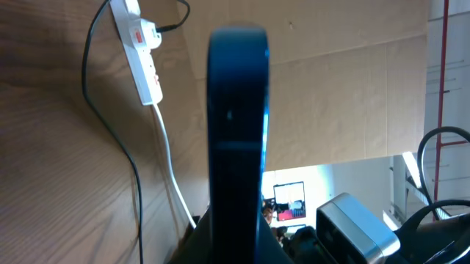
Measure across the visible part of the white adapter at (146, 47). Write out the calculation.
Real size ≈ 6.3 cm
Edge pixels: (126, 54), (160, 43)
Size in pixels = √((160 - 126)² + (54 - 43)²) = 36 px
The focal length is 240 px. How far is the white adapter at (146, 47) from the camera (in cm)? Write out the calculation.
Depth = focal length · real size / size in pixels = 240 · 6.3 / 36 = 42.0 cm
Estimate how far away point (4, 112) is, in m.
0.212
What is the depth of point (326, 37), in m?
0.780
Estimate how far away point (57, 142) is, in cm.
26.1
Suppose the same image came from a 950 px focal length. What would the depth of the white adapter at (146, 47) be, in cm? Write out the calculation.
Depth = focal length · real size / size in pixels = 950 · 6.3 / 36 = 166.2 cm
